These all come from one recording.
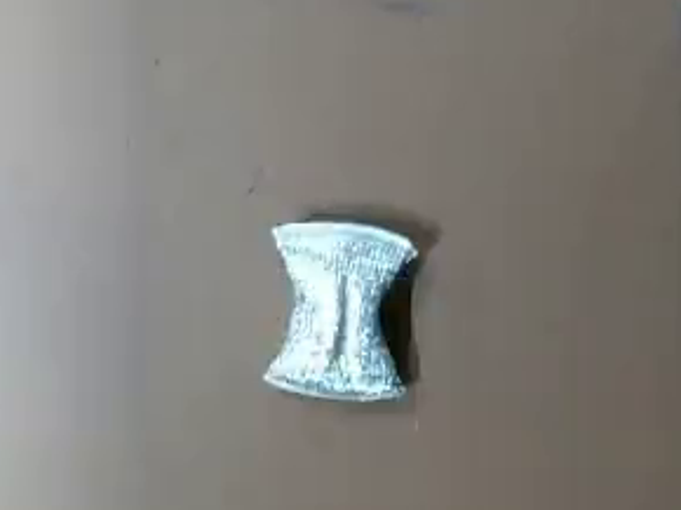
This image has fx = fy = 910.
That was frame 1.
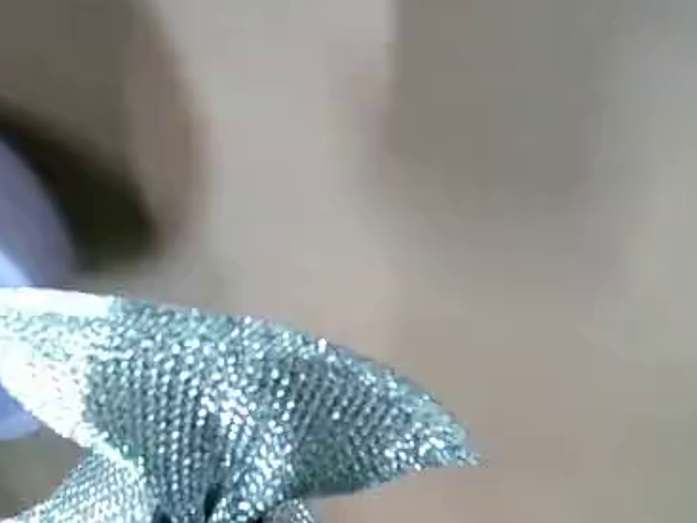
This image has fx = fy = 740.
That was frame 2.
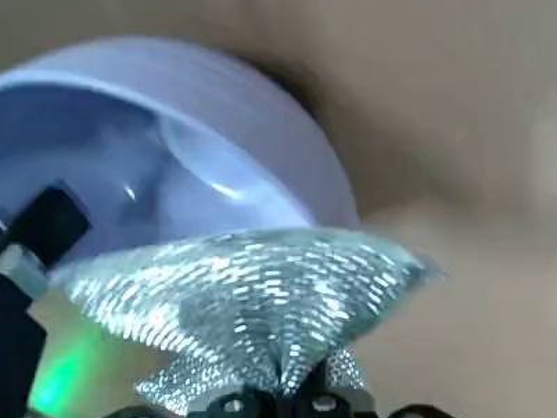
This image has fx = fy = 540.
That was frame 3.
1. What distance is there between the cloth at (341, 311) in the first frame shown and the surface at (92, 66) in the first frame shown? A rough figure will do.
About 22 cm.
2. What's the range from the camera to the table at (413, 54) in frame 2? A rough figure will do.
About 19 cm.
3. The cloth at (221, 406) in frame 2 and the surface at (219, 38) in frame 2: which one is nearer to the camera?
The cloth at (221, 406) in frame 2.
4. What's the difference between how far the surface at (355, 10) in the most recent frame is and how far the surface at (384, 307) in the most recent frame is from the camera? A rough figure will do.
About 3 cm.
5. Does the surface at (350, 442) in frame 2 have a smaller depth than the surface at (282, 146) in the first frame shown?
Yes.
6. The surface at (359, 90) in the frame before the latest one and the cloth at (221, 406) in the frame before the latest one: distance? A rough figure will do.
About 11 cm.
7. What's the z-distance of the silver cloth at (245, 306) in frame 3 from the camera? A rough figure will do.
About 12 cm.
